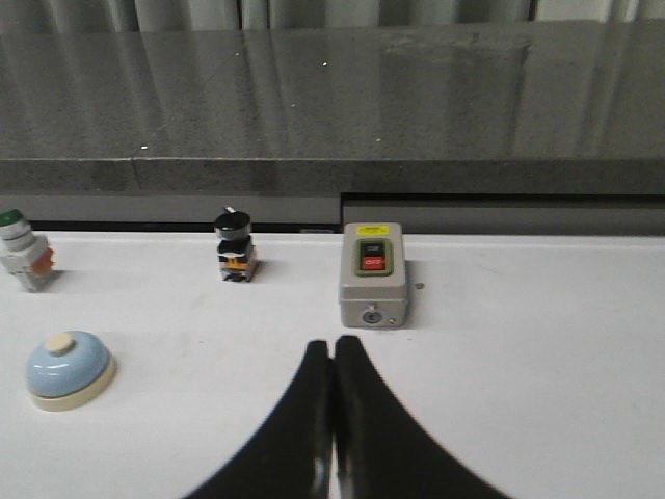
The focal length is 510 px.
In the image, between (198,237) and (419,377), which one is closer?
(419,377)

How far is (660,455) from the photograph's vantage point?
347mm

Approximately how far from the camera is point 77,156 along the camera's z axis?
1.835ft

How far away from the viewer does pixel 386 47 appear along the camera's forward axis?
36.34 inches

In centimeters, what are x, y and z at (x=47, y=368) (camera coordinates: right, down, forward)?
(-21.0, 9.8, 38.5)

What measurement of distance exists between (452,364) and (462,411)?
0.151ft

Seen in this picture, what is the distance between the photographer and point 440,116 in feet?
2.055

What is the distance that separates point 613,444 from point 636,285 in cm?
20.1

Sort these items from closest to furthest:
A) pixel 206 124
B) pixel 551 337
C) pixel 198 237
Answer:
pixel 551 337, pixel 198 237, pixel 206 124

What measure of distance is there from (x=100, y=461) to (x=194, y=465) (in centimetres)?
6.6

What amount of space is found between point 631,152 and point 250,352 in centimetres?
42.2

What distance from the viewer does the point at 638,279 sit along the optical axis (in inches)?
20.00

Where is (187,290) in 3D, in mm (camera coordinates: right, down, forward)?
(-142, 53, 514)

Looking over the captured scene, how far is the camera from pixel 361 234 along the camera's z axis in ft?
1.622

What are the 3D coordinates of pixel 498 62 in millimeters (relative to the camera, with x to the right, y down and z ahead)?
(265, -273, 807)

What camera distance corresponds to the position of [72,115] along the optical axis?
2.201ft

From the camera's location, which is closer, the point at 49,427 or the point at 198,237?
the point at 49,427

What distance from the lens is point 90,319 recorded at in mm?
483

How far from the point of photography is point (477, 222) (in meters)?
0.577

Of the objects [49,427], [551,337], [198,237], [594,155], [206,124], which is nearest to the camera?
[49,427]

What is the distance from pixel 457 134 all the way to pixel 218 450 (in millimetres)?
407

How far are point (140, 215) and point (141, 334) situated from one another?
18.4 cm

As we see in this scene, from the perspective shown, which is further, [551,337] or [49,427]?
[551,337]
